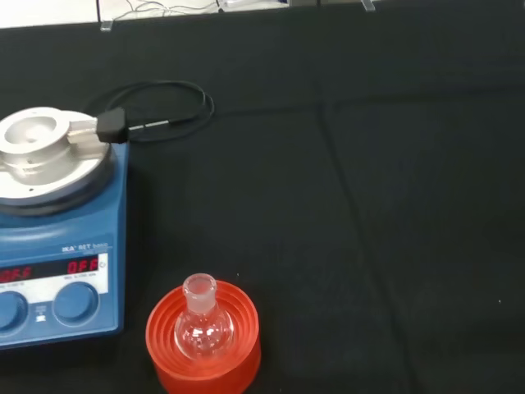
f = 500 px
Query: Find the distance between the flask and the camera. Measure in cm. Round it.
Result: 41 centimeters
Query: 2 centimeters: is the flask wider than that? Answer yes or no.
Result: yes
